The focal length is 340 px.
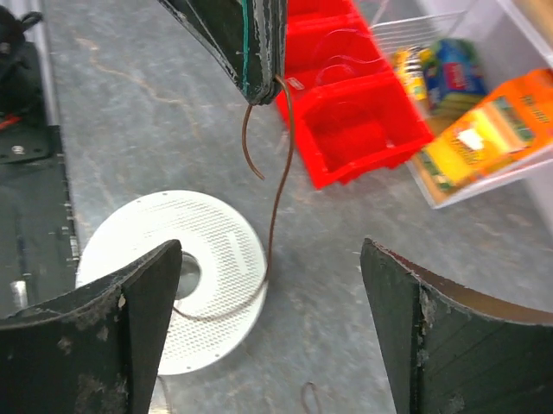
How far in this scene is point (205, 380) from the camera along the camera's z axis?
39.4 centimetres

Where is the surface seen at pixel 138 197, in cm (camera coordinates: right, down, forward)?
(-18.5, -1.4, 45.8)

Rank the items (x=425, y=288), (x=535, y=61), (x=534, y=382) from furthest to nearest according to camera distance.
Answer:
(x=535, y=61) → (x=425, y=288) → (x=534, y=382)

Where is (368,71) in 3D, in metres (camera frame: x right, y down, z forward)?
(0.148, -0.217, 0.534)

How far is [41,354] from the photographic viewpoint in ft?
0.20

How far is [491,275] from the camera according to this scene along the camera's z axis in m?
0.51

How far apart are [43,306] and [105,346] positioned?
1.8 centimetres

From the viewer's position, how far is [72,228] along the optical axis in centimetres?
42.8

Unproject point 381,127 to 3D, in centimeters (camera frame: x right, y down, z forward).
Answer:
(17.8, -13.4, 56.3)

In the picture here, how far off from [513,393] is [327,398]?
40.4 cm

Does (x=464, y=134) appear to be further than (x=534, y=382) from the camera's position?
Yes

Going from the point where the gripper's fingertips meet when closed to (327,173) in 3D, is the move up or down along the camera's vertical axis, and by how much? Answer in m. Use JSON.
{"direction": "up", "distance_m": 0.065}

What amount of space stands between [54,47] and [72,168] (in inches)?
8.46

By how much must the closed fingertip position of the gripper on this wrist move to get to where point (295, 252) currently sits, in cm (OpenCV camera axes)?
(3.0, 4.4, 31.8)

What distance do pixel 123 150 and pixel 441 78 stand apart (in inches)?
20.00

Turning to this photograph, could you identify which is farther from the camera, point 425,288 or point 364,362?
point 364,362

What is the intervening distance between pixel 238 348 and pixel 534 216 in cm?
52.5

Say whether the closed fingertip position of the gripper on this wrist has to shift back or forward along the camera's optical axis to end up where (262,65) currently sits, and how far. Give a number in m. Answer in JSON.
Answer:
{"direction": "back", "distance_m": 0.018}

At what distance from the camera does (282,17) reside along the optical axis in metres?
0.13

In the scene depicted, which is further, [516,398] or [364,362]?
[364,362]

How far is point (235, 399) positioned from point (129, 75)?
486 mm

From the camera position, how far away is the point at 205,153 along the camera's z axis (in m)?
0.50

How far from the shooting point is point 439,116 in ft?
1.87

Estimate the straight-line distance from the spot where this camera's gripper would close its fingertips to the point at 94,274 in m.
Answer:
0.28

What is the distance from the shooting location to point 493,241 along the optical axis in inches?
20.85

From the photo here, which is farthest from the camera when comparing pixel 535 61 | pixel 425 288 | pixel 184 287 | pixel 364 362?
pixel 535 61

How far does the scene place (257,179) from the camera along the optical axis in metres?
0.50
